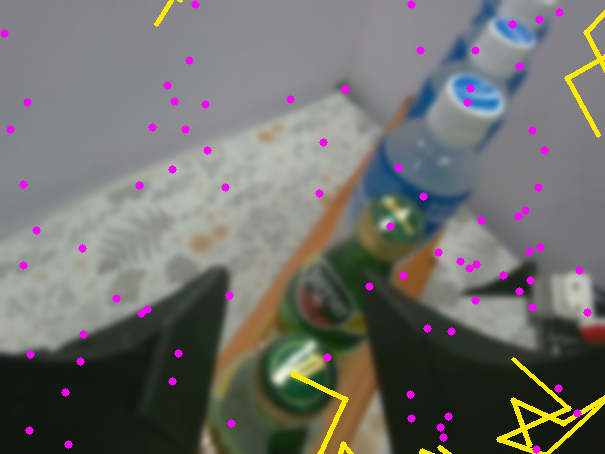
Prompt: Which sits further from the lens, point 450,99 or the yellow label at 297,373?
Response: point 450,99

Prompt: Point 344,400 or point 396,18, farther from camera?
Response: point 396,18

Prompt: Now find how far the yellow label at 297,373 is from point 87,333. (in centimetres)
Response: approximately 54cm

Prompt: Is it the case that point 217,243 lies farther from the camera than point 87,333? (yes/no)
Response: yes

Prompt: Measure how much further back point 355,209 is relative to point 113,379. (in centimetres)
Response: approximately 19cm

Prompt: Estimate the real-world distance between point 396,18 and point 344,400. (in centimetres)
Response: approximately 76cm

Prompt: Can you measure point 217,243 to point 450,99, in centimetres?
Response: approximately 54cm

